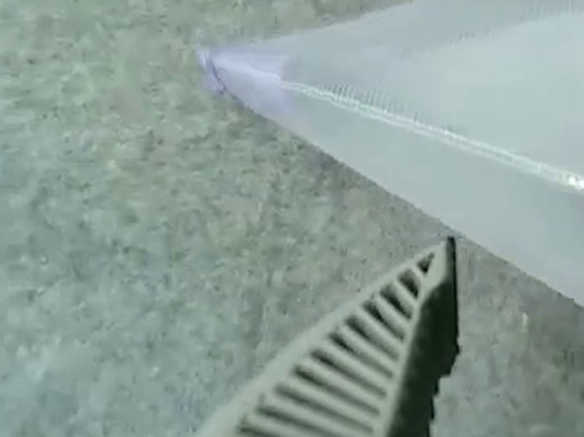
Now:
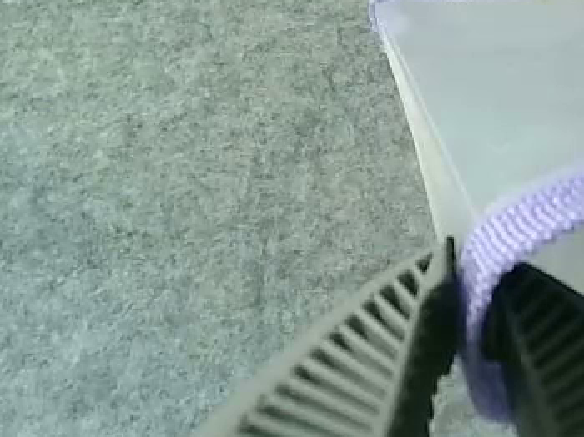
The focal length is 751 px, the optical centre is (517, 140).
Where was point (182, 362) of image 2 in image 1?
[156, 394]
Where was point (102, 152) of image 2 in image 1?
[116, 163]
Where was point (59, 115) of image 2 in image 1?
[79, 124]
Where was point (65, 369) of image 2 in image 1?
[25, 386]
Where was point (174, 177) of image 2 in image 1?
[185, 194]
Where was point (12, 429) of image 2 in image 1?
out of view
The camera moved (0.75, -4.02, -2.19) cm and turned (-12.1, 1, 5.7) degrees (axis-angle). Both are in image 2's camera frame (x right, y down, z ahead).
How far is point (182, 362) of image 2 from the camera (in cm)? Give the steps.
In image 1: (156, 394)
Lens distortion: small
Without the rotation = (156, 394) rotated by (12.1, -1, -5.7) degrees = (177, 261)
Shift in y = 261 − 362 = -101 px
Pixels from centre = 261 − 140 = 121 px
Depth = (focal length × move down − pixels from centre × move ahead) ÷ shift = (751 × (-4.02) − 121 × (-2.19)) ÷ (-101) = (-3019.02 − (-264.99)) ÷ (-101) = -2754.03 ÷ (-101) = 27.3 cm
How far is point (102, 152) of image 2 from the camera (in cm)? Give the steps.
In image 1: (116, 163)
Lens distortion: small
Without the rotation = (116, 163) rotated by (12.1, -1, -5.7) degrees = (91, 44)
Shift in y = 44 − 152 = -108 px
Pixels from centre = 44 − 140 = -96 px
Depth = (focal length × move down − pixels from centre × move ahead) ÷ shift = (751 × (-4.02) − (-96) × (-2.19)) ÷ (-108) = (-3019.02 − 210.24) ÷ (-108) = -3229.26 ÷ (-108) = 29.9 cm
